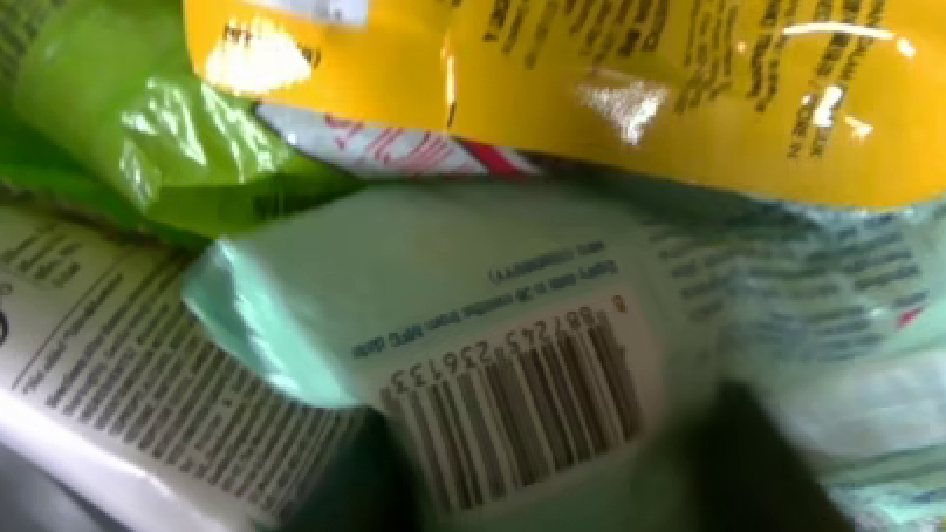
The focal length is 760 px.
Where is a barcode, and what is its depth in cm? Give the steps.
Pixel: (511, 411)
Edge pixels: (492, 340), (545, 478)
Size in pixels = √((545 − 492)² + (478 − 340)²) = 148 px
True size ≈ 1.4 cm
Depth = focal length × true size ÷ size in pixels = 760 × 1.4 ÷ 148 = 7.2 cm
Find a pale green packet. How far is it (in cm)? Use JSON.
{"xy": [532, 315], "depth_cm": 7.7}
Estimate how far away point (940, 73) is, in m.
0.08
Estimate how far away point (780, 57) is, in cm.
8.0
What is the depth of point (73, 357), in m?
0.08
